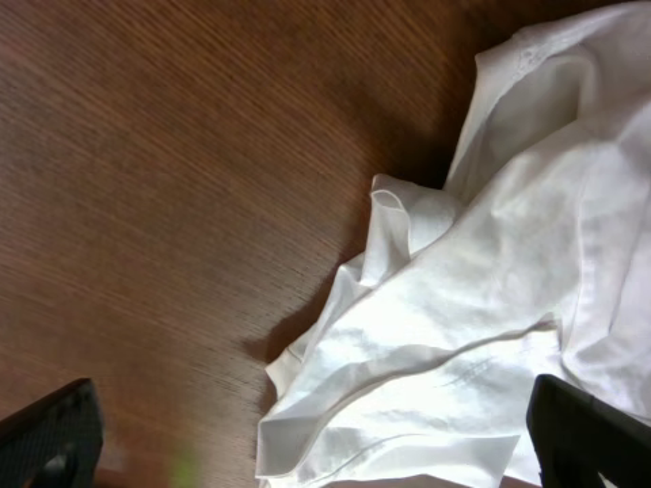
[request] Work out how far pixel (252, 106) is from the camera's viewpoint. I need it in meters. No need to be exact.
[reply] It's roughly 0.17 m from the lens.
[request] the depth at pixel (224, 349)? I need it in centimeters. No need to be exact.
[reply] The camera is 22 cm from pixel (224, 349).
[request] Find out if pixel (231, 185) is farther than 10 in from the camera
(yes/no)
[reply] no
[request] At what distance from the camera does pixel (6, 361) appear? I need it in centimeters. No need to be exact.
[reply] I'd estimate 20 cm.
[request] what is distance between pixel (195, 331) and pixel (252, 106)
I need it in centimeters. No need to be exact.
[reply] Approximately 11 cm.
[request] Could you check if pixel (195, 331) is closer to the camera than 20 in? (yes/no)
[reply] yes
